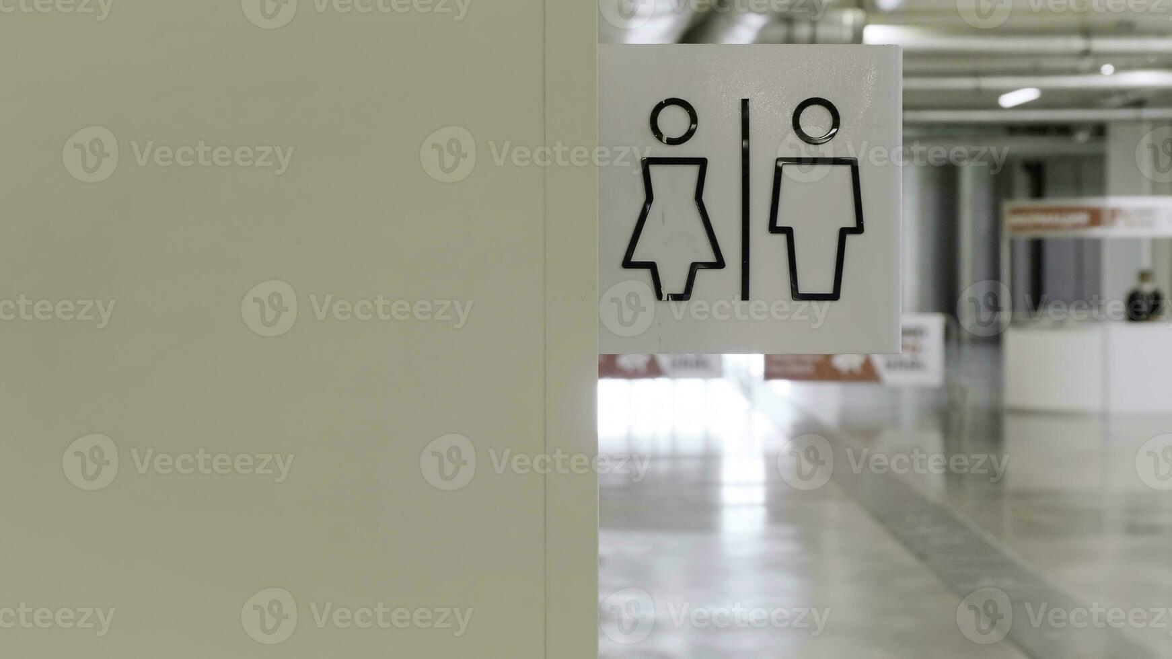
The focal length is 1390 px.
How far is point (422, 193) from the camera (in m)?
0.81
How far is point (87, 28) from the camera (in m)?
0.81
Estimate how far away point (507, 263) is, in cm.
80.7
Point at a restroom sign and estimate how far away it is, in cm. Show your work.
Pixel: (749, 199)
Opposite edges: (740, 352), (761, 45)
Size in the image = √((761 − 740)² + (352 − 45)²) = 308 px
Real size ≈ 20.0 cm
Distance = focal length × real size / size in the image = 1390 × 20.0 / 308 = 90.3 cm
